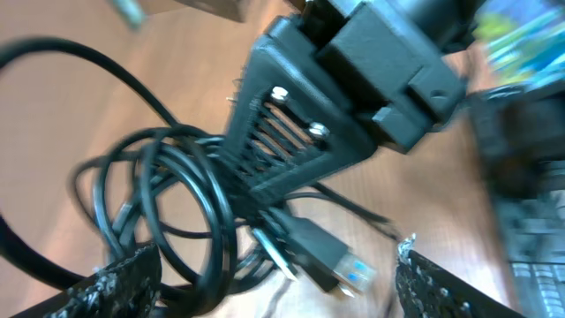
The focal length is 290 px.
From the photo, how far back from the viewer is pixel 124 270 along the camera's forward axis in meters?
0.074

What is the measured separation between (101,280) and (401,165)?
16.75 inches

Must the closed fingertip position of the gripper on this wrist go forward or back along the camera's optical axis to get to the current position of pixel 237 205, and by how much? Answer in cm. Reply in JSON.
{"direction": "forward", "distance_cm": 4.1}

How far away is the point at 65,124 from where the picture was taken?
0.590 metres

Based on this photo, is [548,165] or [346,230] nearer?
[548,165]

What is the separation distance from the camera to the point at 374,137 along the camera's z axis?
11.2 cm

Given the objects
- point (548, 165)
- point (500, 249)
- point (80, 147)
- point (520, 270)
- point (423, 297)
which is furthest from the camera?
point (80, 147)

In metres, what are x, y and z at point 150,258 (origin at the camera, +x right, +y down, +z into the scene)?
(-0.041, 0.030, 0.088)

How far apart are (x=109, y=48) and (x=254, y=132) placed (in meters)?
0.772

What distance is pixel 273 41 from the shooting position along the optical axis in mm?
105

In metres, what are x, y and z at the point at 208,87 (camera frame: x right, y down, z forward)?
(-0.160, -0.153, 0.614)

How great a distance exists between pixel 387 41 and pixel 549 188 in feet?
0.950

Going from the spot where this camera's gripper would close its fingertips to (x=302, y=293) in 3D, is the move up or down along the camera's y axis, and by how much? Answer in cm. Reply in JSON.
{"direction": "down", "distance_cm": 14.6}

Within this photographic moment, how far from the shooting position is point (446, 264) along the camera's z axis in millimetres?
359

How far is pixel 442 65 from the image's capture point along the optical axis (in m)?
0.088

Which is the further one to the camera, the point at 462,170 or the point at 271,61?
the point at 462,170

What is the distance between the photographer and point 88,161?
1.932 ft

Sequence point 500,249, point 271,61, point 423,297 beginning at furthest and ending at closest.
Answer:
1. point 500,249
2. point 271,61
3. point 423,297

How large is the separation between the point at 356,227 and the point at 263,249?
11.36 inches

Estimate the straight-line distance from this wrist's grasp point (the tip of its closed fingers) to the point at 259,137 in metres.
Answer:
0.051

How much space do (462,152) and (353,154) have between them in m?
0.378

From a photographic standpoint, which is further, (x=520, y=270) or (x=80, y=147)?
(x=80, y=147)

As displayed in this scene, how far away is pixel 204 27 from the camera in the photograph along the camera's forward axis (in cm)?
71.8

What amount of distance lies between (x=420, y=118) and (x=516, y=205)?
1.135 feet

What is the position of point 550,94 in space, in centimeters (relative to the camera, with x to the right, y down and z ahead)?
(24.4, -6.0, 26.0)

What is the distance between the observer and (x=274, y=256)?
0.144 meters

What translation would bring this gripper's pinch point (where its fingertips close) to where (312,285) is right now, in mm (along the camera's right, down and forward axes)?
(41, 136, 290)
